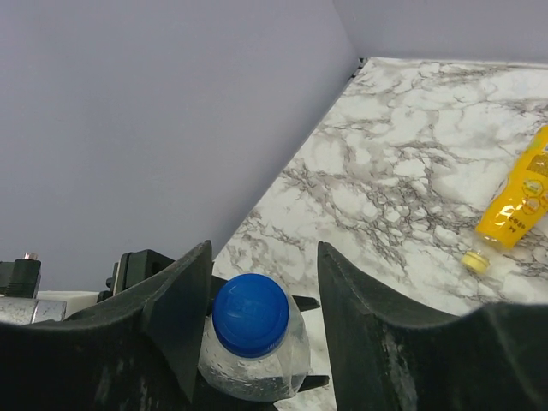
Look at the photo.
Using a camera-centered coordinate system with x forward, y left, z up, where is the yellow bottle, in cm? -> (42.3, -30.0, -0.7)
